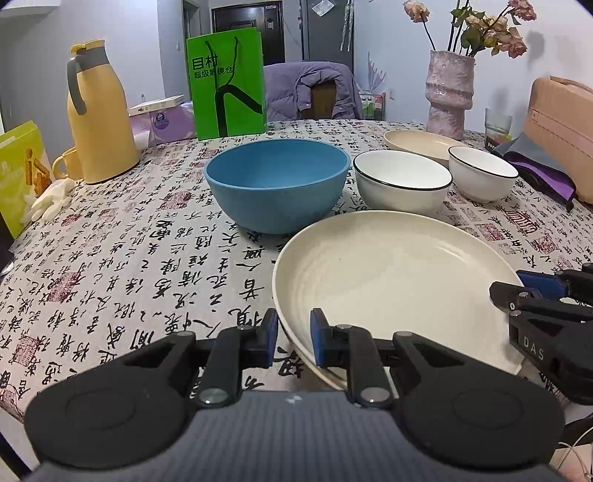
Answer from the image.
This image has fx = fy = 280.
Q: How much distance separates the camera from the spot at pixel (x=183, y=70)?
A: Looks like 109.3 in.
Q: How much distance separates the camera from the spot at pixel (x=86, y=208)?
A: Looks like 15.4 in.
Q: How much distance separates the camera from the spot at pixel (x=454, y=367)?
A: Looks like 2.5 in.
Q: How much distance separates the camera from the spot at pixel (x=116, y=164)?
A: Looks like 19.1 in.
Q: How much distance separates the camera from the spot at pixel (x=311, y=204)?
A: Looks like 9.2 in.
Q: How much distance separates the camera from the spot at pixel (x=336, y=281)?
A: Looks like 8.5 in.
